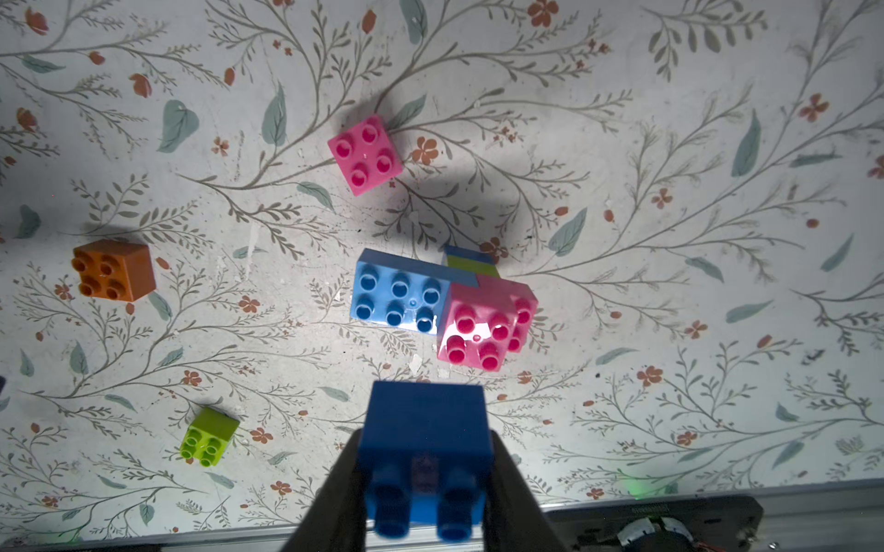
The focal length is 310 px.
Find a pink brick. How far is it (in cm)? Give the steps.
Pixel: (363, 150)
Endpoints: (340, 168), (391, 142)
Apparent size = sqrt((391 - 340)^2 + (168 - 142)^2) = 57 px
Physical size: about 3.2 cm
Distance from the camera = focal length * physical size / apparent size = 310 * 3.2 / 57 = 17.4 cm
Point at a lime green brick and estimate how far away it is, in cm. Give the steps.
Pixel: (210, 432)
Endpoints: (188, 428), (226, 446)
Apparent size = sqrt((226 - 188)^2 + (446 - 428)^2) = 42 px
Physical size: about 3.2 cm
Distance from the camera = focal length * physical size / apparent size = 310 * 3.2 / 42 = 23.6 cm
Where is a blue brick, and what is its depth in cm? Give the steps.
Pixel: (425, 461)
Endpoints: (358, 457), (491, 465)
Apparent size = sqrt((491 - 358)^2 + (465 - 457)^2) = 133 px
Physical size: about 3.2 cm
Distance from the camera = focal length * physical size / apparent size = 310 * 3.2 / 133 = 7.5 cm
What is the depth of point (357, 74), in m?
0.175
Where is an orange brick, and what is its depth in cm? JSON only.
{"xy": [115, 267], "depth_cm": 19.7}
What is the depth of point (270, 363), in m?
0.245
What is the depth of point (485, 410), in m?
0.082
